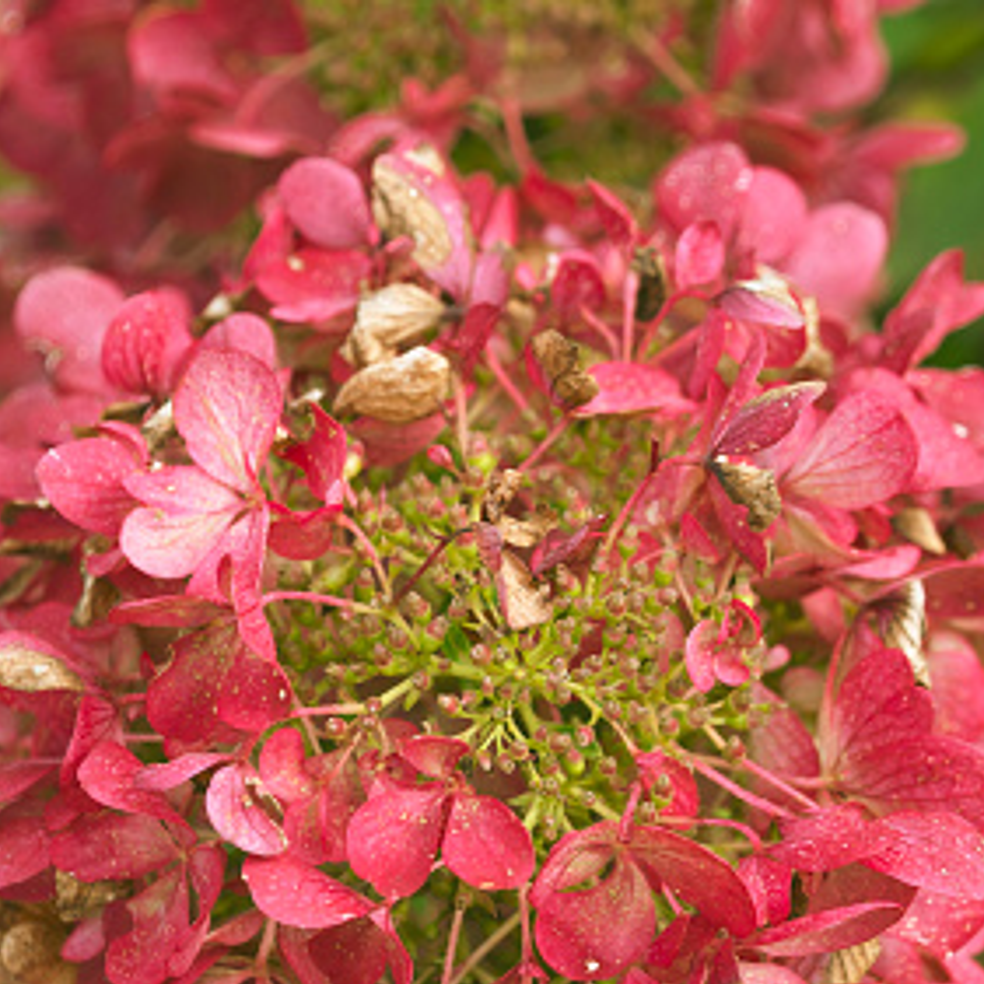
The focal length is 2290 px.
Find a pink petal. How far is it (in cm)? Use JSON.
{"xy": [590, 912], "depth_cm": 27.4}
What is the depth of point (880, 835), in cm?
27.6
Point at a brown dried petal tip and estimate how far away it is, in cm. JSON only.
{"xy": [397, 386], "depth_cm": 28.9}
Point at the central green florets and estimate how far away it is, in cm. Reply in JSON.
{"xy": [530, 674], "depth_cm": 28.6}
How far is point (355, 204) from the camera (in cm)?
31.7
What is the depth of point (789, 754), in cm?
29.2
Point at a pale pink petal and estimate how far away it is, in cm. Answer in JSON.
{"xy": [229, 414], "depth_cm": 28.1}
